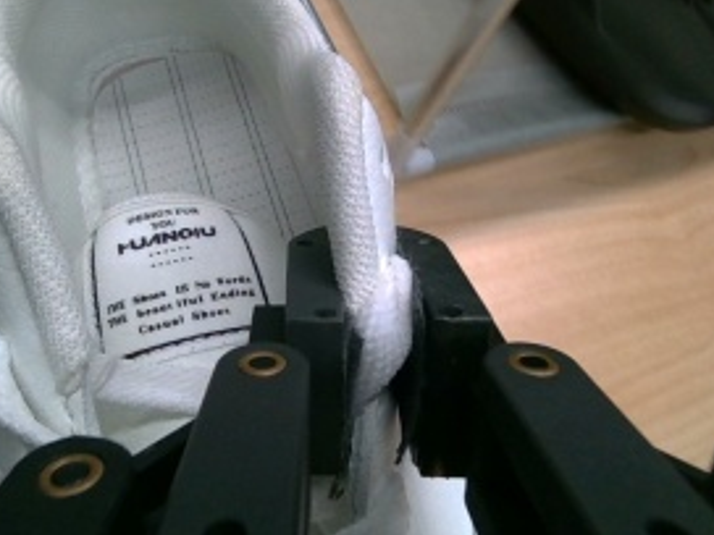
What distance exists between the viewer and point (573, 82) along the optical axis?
31.8cm

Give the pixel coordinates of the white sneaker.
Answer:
(182, 150)

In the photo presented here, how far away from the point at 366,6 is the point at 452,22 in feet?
0.161

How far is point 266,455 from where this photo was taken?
58mm

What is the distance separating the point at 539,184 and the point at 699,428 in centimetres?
12.8

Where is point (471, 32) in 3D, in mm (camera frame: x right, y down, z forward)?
(35, -73, 182)

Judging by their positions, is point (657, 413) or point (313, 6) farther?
point (313, 6)

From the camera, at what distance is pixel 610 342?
0.857ft

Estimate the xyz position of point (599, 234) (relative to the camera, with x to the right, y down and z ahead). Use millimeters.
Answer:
(117, -16, 287)

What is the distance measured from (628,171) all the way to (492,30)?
170 mm

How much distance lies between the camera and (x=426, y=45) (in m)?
0.294

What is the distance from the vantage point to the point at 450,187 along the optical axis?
267 mm

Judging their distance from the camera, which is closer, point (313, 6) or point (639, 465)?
point (639, 465)

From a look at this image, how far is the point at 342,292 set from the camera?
0.088 m

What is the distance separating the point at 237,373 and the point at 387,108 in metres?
0.220

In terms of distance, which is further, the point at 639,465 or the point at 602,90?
the point at 602,90

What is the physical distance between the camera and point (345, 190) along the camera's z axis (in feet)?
0.305

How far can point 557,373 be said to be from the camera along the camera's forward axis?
7.5 cm
